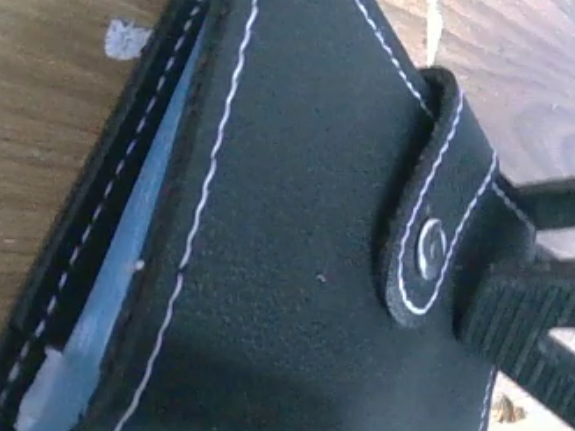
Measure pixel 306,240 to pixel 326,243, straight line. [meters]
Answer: 0.004 m
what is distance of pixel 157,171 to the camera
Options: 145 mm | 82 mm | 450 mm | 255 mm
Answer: 82 mm
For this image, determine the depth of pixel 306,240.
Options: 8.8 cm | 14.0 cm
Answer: 8.8 cm
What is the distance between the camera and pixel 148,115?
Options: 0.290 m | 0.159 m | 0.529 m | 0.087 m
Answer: 0.087 m
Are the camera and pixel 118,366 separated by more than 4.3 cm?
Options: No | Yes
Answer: Yes
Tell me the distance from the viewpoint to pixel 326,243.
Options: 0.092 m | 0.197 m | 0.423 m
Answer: 0.092 m
